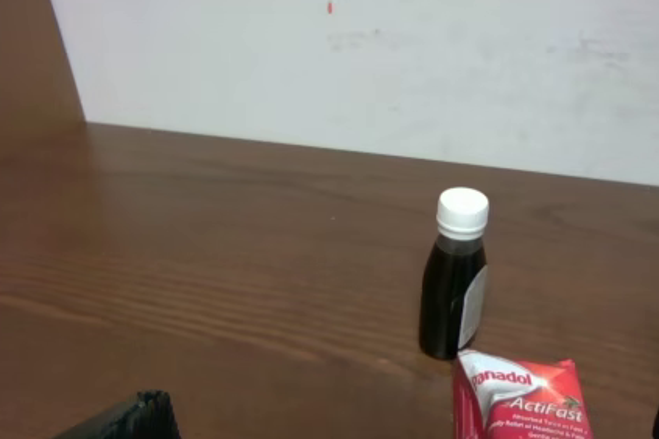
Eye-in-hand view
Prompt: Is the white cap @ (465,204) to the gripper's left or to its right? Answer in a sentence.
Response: To bring the tool in line with the white cap @ (465,204), nudge it right.

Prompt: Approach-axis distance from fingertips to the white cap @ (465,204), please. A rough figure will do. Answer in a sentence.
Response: The remaining forward travel before the fingers are even with the white cap @ (465,204) is 20 cm.

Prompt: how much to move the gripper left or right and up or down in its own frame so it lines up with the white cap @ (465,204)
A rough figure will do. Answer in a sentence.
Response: To center the white cap @ (465,204) on the tool axis, the gripper moves 4 cm to the right and 4 cm down.

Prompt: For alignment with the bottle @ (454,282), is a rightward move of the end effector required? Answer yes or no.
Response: yes

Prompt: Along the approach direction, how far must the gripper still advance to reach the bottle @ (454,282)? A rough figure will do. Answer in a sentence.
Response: The gripper's remaining advance to be level with the bottle @ (454,282) is 20 cm.

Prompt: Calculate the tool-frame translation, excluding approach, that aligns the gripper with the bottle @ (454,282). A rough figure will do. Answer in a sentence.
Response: Aligning the claw with the bottle @ (454,282) in the gripper's frame takes 3 cm to the right and 9 cm down.

